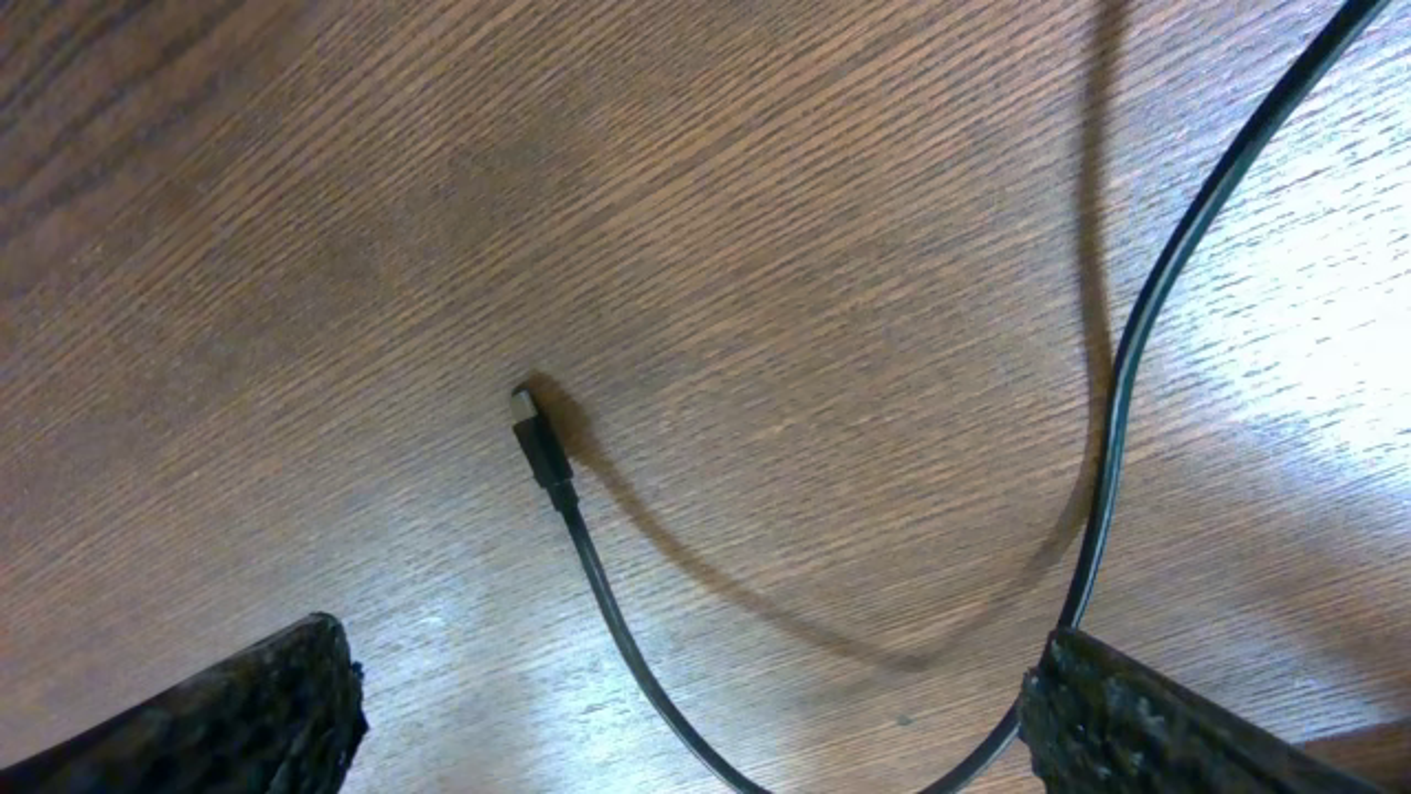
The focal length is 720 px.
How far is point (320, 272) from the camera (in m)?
0.178
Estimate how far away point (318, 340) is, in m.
0.186
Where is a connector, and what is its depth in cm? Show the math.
Pixel: (536, 433)
Edge pixels: (514, 392), (571, 506)
Size in pixels = √((571 - 514)² + (506 - 392)²) = 127 px
Physical size ≈ 3.2 cm
Distance from the camera = focal length × physical size / size in pixels = 720 × 3.2 / 127 = 18.1 cm
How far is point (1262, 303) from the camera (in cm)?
14.8
